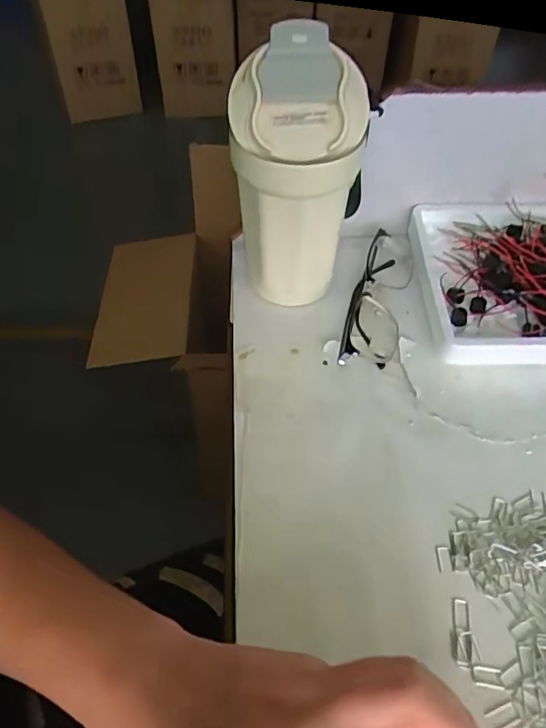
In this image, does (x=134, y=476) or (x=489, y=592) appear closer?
(x=489, y=592)

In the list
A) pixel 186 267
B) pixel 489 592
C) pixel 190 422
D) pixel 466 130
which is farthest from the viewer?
pixel 190 422

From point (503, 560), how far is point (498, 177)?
1.028 feet

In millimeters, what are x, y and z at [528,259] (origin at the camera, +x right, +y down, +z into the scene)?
(198, -81, 430)

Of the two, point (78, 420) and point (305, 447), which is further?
point (78, 420)

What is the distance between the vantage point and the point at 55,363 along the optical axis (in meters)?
1.44

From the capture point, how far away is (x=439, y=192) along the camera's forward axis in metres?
0.47

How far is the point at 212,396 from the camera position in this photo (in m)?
1.44

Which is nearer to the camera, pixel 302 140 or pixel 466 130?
pixel 302 140

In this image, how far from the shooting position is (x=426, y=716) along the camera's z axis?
0.19m

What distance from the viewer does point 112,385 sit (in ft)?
4.75

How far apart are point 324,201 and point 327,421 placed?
15.1 cm

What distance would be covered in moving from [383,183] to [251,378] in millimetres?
198

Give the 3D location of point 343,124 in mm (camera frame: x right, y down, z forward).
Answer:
(44, -151, 351)

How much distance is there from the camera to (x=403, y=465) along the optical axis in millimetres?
363

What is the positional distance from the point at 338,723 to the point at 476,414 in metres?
0.24

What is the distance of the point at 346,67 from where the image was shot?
349mm

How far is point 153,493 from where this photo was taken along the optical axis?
1.61 meters

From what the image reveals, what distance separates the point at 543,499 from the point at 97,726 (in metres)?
0.28

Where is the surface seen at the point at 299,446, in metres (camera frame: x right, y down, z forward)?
(0.018, 0.056, 0.376)

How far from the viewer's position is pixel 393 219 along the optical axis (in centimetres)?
48.8

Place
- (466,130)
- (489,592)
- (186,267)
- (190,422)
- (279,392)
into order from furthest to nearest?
1. (190,422)
2. (186,267)
3. (466,130)
4. (279,392)
5. (489,592)

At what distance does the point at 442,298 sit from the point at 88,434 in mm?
1316
